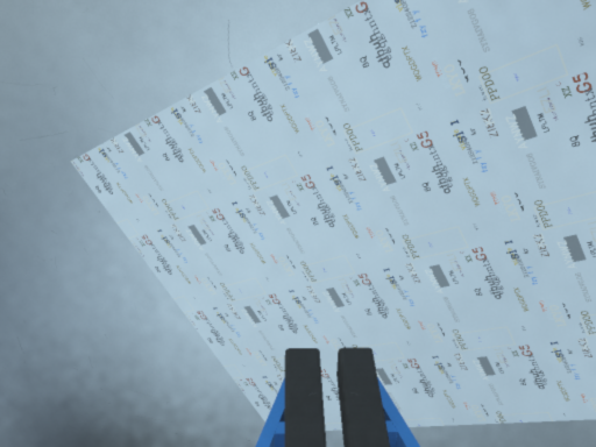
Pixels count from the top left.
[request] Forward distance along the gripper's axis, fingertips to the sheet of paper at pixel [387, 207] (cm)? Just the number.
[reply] 9.7
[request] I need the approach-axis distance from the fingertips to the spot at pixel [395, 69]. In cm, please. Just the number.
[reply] 9.4
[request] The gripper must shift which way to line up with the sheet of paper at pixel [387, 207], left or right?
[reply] right
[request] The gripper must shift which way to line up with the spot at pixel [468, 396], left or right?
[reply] right
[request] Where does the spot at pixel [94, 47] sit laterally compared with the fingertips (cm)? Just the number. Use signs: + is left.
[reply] 9.4
